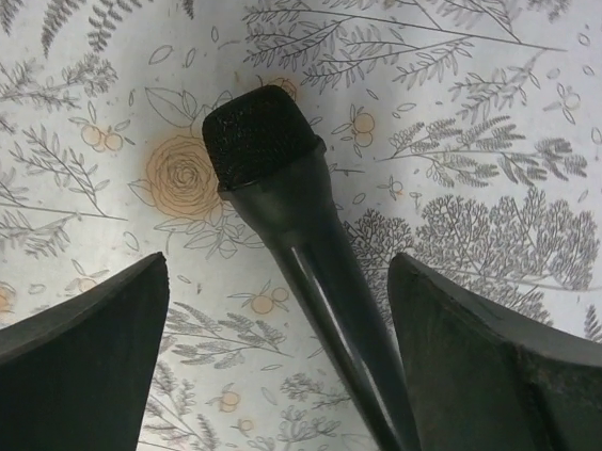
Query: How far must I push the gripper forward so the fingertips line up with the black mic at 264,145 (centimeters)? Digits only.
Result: 5.0
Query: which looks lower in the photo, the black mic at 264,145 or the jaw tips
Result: the jaw tips
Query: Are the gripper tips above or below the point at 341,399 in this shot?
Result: above
